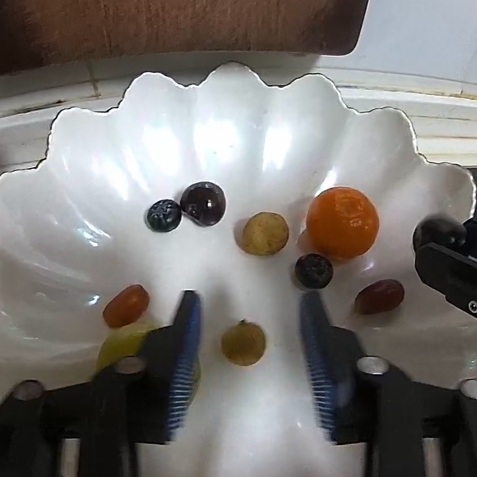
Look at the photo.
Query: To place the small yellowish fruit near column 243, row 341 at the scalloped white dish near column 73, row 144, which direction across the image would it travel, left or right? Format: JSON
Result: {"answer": "left"}
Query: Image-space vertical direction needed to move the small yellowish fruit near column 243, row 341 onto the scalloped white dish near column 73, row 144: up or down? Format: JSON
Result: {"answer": "up"}
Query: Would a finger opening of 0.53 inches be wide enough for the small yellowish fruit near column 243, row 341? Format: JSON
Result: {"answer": false}
